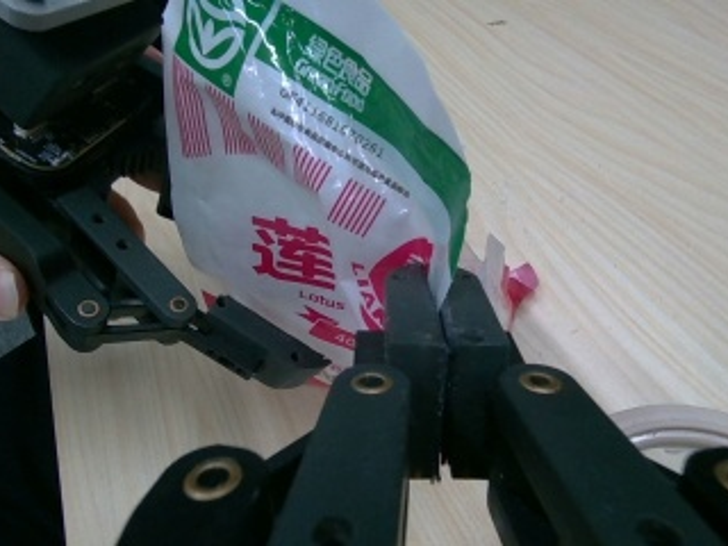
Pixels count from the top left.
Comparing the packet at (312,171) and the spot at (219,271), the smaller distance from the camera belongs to the packet at (312,171).
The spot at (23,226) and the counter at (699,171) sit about 321 millimeters from each other.
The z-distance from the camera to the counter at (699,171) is 276 millimeters.
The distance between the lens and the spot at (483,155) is 310 millimeters.
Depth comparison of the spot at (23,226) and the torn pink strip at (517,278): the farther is the torn pink strip at (517,278).
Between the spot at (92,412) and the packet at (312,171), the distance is 215 millimeters.
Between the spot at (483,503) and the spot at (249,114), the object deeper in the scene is the spot at (483,503).
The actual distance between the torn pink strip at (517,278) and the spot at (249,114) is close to 186 millimeters.
